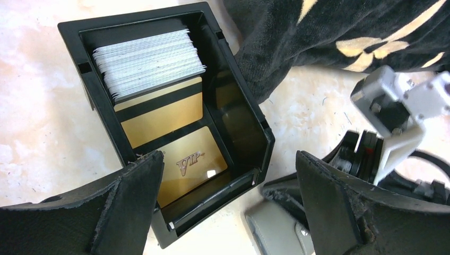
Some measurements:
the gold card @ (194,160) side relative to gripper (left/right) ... Left.
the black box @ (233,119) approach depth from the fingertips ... 7.4 cm.
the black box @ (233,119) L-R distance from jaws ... Right by 0.5 cm.
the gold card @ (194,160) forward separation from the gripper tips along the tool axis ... 5.0 cm.
